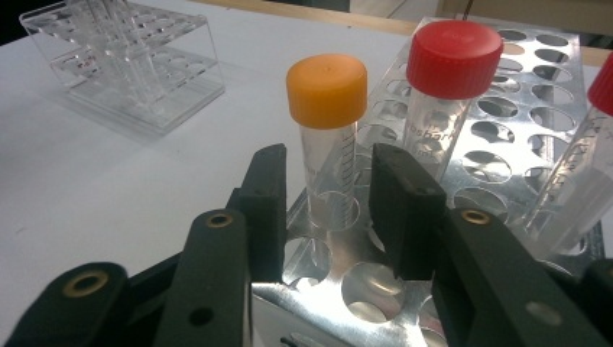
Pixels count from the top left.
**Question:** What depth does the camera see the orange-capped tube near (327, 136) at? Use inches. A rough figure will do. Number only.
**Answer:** 3

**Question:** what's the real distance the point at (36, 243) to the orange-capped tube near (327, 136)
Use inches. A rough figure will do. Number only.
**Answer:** 9

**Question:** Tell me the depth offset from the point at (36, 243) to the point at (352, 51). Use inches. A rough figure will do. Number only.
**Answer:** 7

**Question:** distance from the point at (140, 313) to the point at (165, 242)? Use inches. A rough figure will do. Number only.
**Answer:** 6

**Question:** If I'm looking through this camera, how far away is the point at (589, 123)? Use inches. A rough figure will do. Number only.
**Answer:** 3

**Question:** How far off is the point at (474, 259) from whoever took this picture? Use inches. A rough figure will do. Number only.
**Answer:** 2

